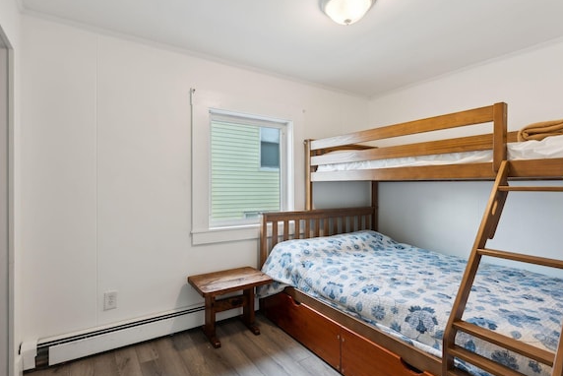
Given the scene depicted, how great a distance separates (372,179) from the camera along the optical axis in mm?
2293

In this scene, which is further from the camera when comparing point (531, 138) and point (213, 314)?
point (213, 314)

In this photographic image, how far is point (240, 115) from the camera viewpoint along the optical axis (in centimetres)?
269

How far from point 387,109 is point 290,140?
1291 mm

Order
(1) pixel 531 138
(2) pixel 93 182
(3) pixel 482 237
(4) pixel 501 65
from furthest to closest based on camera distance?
(4) pixel 501 65, (2) pixel 93 182, (1) pixel 531 138, (3) pixel 482 237

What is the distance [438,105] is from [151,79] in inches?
105

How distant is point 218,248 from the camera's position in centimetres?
252

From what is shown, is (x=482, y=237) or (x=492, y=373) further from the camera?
(x=482, y=237)

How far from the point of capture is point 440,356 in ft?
4.36

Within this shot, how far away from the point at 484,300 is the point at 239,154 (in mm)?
2118

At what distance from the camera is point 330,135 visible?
129 inches

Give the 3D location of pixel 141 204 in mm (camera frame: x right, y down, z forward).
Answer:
(-1064, 123, 2178)

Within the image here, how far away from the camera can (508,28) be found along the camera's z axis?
204cm

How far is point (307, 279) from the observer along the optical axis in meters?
2.17

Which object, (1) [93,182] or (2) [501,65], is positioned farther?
(2) [501,65]

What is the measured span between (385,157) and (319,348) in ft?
4.75

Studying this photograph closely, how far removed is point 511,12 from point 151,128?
2.55 m

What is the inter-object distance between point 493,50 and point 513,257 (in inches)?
77.3

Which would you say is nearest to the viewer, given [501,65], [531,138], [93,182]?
[531,138]

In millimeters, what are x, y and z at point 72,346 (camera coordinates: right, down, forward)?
(-1389, 1054, 1894)

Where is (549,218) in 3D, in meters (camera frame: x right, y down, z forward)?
(2.02, 0.23, 2.22)

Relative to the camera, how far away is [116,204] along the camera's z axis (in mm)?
2085

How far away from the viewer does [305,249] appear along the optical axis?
246cm
